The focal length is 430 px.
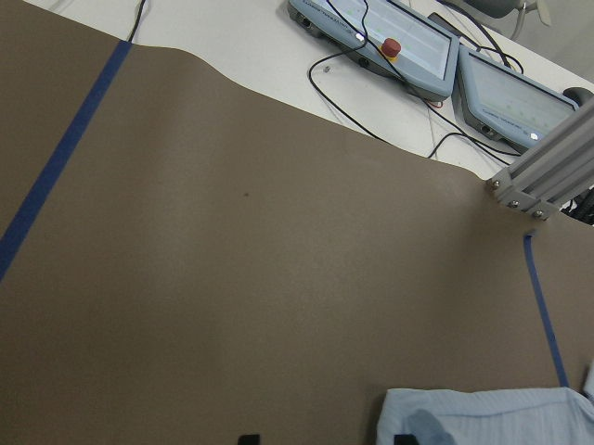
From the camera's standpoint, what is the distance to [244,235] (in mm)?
293

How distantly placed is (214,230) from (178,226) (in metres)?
0.023

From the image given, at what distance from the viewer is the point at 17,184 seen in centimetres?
24.9

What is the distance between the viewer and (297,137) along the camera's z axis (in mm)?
371

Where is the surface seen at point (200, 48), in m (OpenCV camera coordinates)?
(-0.125, -0.228, 0.558)

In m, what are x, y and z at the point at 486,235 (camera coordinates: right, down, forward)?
(0.175, 0.010, 0.400)

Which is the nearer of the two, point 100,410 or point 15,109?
point 100,410

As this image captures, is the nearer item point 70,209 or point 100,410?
point 100,410

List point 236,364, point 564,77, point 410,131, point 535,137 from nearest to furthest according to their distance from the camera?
point 236,364 → point 410,131 → point 535,137 → point 564,77

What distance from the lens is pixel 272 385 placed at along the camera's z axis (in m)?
0.245

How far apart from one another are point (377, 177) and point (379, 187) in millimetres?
11

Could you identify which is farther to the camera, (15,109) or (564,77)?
(564,77)

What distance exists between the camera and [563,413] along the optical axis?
0.319 meters

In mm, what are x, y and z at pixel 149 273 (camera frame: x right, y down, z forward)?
(-86, 28, 252)

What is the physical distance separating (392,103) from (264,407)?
0.541 metres

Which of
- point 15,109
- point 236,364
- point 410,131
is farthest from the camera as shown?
point 410,131

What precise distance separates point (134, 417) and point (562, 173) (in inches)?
15.54

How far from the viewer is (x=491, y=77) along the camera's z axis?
2.611 ft

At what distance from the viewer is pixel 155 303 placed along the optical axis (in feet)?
0.801

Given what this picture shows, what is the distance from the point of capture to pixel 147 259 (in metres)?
0.256

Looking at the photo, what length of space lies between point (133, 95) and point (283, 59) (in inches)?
13.39

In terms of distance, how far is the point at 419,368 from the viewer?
291mm

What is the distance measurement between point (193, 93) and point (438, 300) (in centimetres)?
25.4
